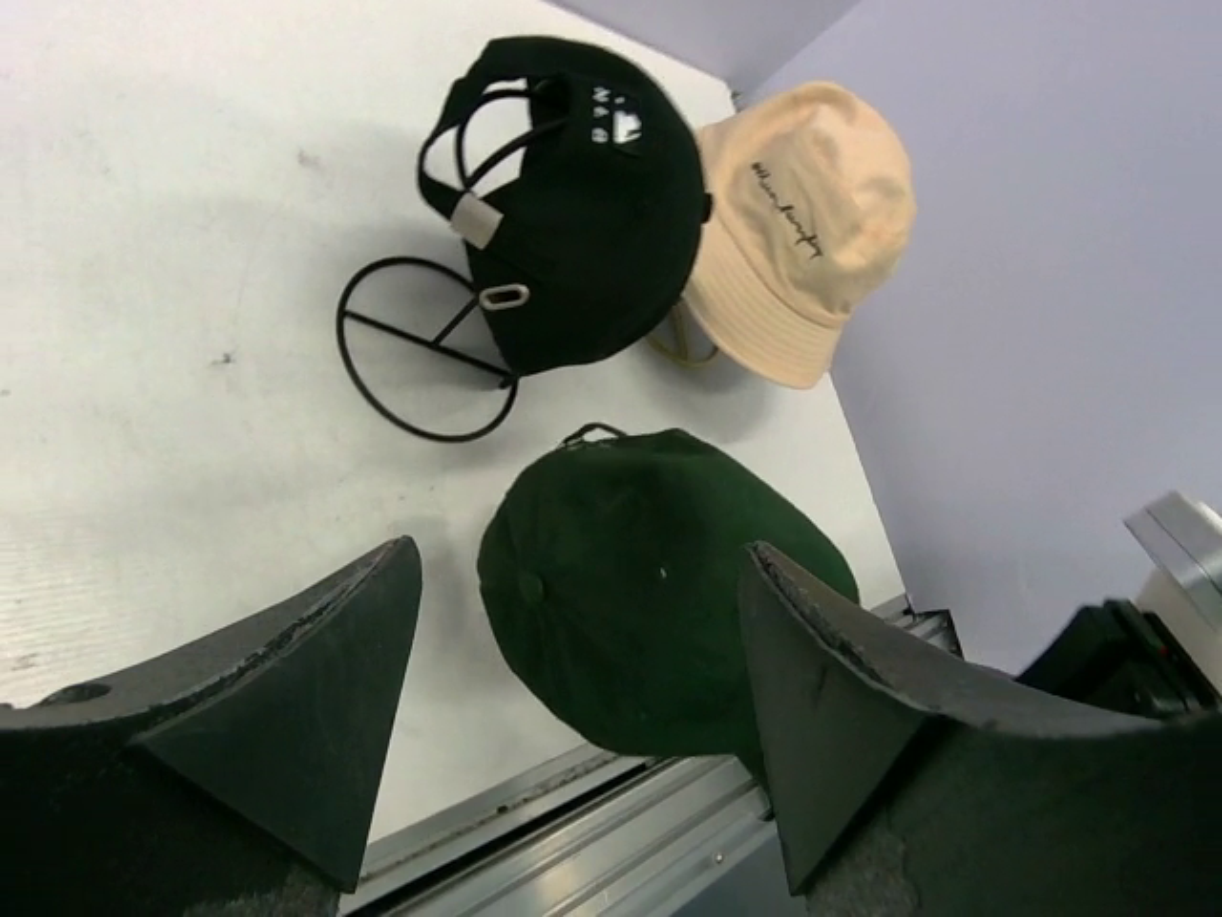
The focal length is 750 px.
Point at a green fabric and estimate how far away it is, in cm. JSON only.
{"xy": [613, 545], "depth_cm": 32.0}
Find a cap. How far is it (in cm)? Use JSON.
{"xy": [808, 170], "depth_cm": 56.0}
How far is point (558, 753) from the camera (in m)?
0.50
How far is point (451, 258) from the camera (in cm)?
57.7
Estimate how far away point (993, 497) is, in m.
0.86
